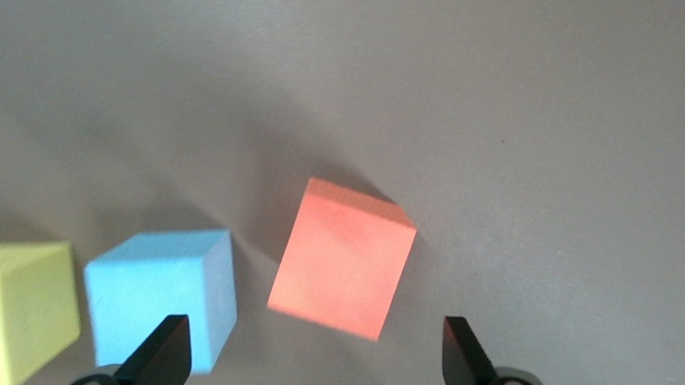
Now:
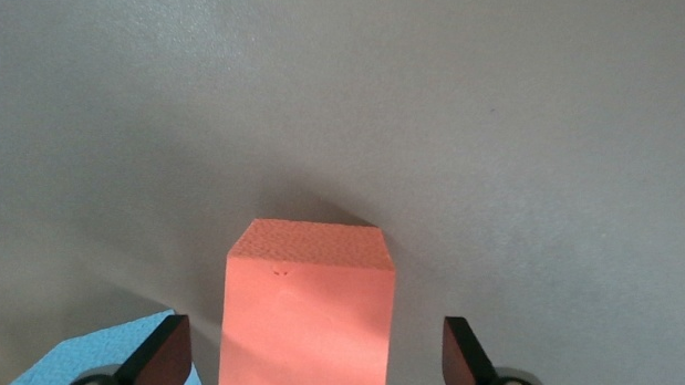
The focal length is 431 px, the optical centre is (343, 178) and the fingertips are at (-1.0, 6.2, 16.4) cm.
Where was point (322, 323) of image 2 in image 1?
[358, 255]
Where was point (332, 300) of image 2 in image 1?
[368, 240]
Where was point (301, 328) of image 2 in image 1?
[343, 254]
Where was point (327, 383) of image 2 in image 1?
[350, 297]
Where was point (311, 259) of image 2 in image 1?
[362, 209]
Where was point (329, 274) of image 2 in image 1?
[371, 223]
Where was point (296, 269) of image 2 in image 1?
[350, 214]
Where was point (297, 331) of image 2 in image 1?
[339, 256]
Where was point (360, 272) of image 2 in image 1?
[392, 226]
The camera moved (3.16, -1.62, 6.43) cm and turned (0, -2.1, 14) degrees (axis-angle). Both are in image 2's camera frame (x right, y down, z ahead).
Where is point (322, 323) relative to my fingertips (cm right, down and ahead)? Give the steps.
In image 1: (358, 255)
Lens distortion: small
Corrected for the turn = (358, 255) rotated by (0, 2.1, -14) degrees = (392, 247)
Parallax in y = 247 - 323 = -76 px
Pixels from centre = 247 - 178 = 69 px
Depth = (focal length · move down - pixels from centre · move ahead) / parallax = (431 · (-1.62) - 69 · 6.43) / (-76) = (-698.22 - 443.67) / (-76) = -1141.89 / (-76) = 15.0 cm
Right of the camera = (x - centre x) · depth / focal length = (322 - 343) · 15.0 / 431 = -0.7 cm
Down from the camera = (y - centre y) · depth / focal length = (323 - 178) · 15.0 / 431 = 5.0 cm
From the fingertips = (right, down, depth) - fingertips = (-0.7, 5.0, 15.0) - (-1.0, 6.2, 16.4) = (0.3, -1.2, -1.4) cm
Would closing now pinch that exact spot? maybe
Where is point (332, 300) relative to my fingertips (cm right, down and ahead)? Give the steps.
In image 1: (368, 240)
Lens distortion: small
Corrected for the turn = (368, 240) rotated by (0, 2.1, -14) degrees = (398, 230)
Parallax in y = 230 - 300 = -70 px
Pixels from centre = 230 - 178 = 52 px
Depth = (focal length · move down - pixels from centre · move ahead) / parallax = (431 · (-1.62) - 52 · 6.43) / (-70) = (-698.22 - 334.36) / (-70) = -1032.58 / (-70) = 14.8 cm
Right of the camera = (x - centre x) · depth / focal length = (332 - 343) · 14.8 / 431 = -0.4 cm
Down from the camera = (y - centre y) · depth / focal length = (300 - 178) · 14.8 / 431 = 4.2 cm
From the fingertips = (right, down, depth) - fingertips = (-0.4, 4.2, 14.8) - (-1.0, 6.2, 16.4) = (0.6, -2.0, -1.6) cm
Would closing now pinch that exact spot? no
